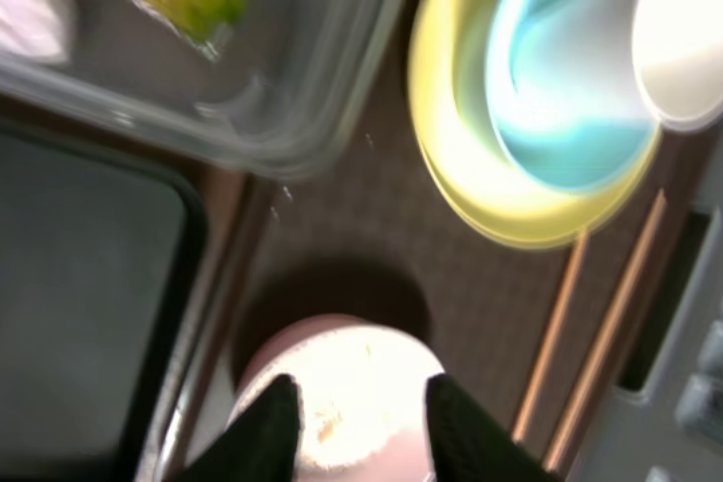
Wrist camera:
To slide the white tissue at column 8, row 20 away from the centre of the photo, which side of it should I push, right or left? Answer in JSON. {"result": "right"}
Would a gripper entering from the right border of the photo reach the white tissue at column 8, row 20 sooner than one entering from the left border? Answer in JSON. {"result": "no"}
